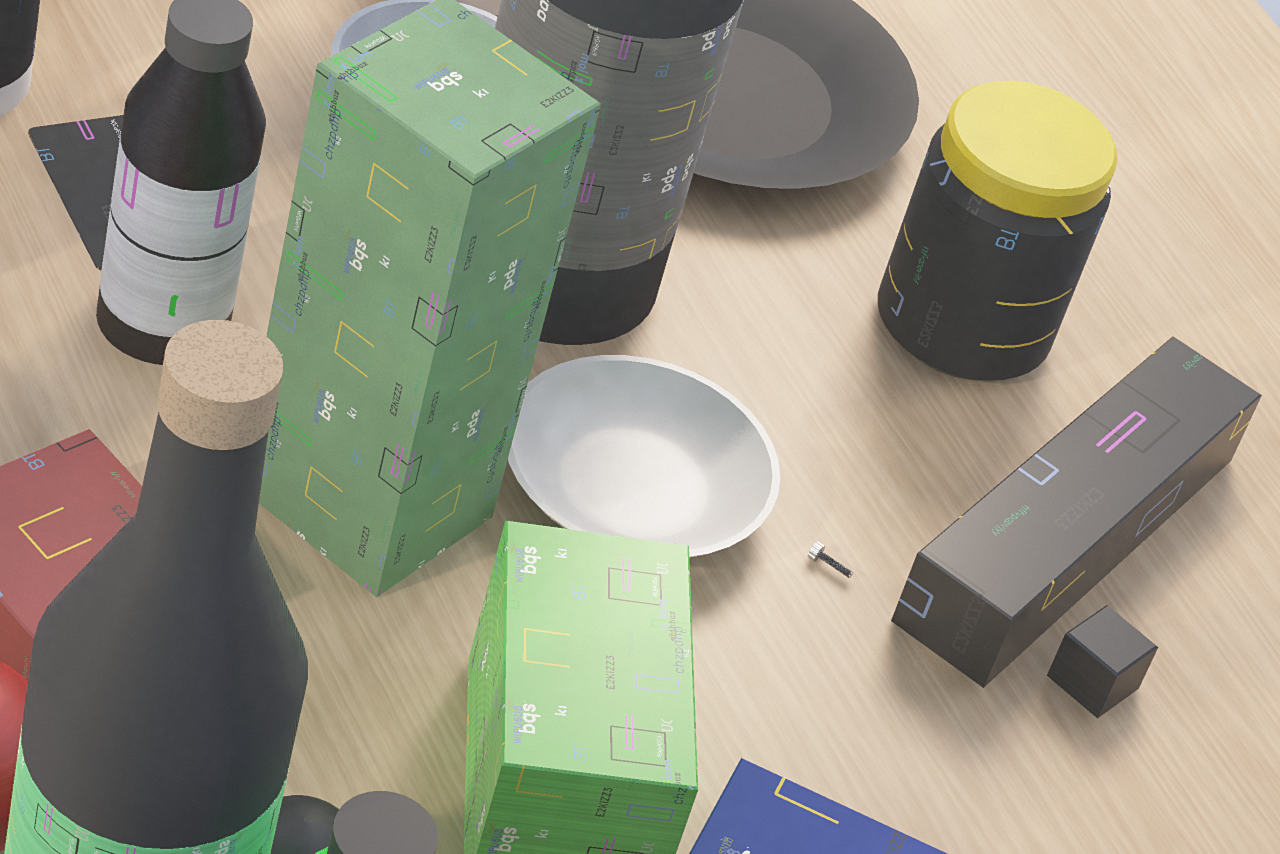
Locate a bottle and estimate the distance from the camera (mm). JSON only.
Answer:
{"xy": [182, 182], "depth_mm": 1227}

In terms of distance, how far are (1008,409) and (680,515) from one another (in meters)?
0.165

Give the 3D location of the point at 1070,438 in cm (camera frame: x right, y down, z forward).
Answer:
(16.5, 0.4, 131.0)

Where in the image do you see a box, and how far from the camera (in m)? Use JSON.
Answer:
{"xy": [416, 285], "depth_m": 1.134}

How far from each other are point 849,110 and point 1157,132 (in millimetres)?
149

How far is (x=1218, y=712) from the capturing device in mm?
1277

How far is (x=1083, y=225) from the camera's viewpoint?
52.34 inches

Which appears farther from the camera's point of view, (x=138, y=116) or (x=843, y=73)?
(x=843, y=73)

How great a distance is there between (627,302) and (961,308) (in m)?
0.132

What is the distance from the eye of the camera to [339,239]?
3.771 feet

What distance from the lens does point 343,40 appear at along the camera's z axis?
1.403m

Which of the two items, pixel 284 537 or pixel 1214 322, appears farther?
pixel 1214 322

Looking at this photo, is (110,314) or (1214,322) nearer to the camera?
(110,314)

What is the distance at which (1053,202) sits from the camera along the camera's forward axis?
131.3cm

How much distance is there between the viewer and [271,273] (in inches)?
52.72

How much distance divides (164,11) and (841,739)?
1.479 ft

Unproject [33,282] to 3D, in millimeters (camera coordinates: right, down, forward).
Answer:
(-232, -55, 1307)

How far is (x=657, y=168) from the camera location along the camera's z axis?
1.291 metres

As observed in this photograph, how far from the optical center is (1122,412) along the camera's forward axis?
52.26 inches
